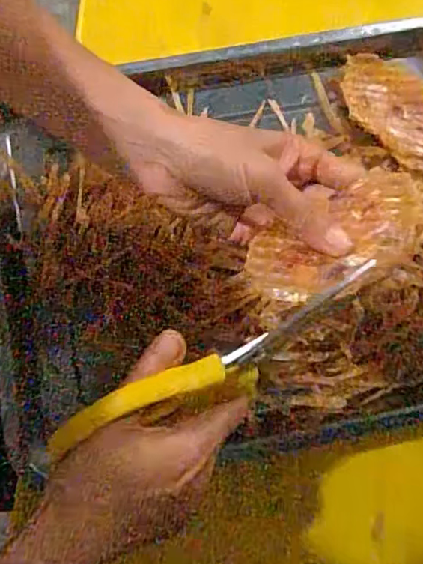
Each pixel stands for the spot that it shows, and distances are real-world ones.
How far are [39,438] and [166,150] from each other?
0.23m

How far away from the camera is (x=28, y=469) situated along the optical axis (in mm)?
385

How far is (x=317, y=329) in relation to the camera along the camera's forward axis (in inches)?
14.71

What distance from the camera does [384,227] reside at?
0.28 metres

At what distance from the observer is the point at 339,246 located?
0.931 feet

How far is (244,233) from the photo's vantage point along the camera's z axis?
312 millimetres

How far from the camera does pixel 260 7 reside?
0.48 meters

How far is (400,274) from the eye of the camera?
14.22 inches

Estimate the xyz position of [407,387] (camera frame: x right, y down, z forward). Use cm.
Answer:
(14.1, 7.1, 41.3)

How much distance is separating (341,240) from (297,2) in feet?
1.02

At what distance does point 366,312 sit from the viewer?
1.233 ft

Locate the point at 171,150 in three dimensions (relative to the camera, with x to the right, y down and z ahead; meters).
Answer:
(-0.021, -0.072, 0.281)

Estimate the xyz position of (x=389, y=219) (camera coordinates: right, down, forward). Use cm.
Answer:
(9.4, -3.5, 28.5)

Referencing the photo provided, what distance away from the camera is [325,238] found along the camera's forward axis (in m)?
0.28
